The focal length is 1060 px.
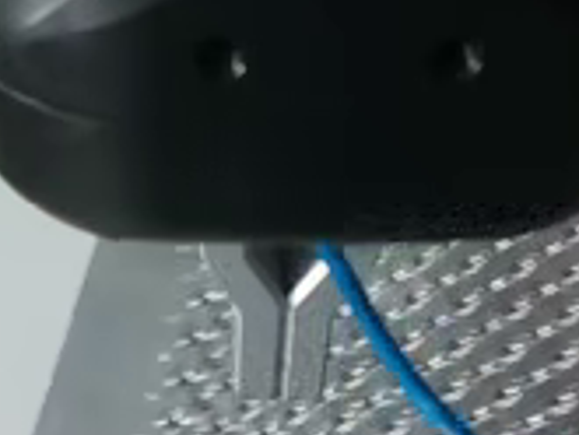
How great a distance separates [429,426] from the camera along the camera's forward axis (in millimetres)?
417

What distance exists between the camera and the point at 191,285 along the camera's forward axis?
1.557 ft

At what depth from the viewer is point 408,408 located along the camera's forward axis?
0.42 meters

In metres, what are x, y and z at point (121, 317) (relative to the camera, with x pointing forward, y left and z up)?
(0.470, 0.075, -0.044)

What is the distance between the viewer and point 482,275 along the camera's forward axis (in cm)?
45.3

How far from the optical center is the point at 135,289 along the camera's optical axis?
0.48 m

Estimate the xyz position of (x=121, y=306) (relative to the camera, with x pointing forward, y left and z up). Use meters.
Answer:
(0.474, 0.076, -0.040)

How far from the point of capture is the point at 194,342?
458mm

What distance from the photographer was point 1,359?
0.48 m

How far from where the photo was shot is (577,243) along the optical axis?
0.46 metres

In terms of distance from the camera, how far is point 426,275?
0.46m

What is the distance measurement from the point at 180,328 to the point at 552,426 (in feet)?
0.52

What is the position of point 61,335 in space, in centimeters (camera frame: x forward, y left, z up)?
(48.1, 10.5, -5.4)
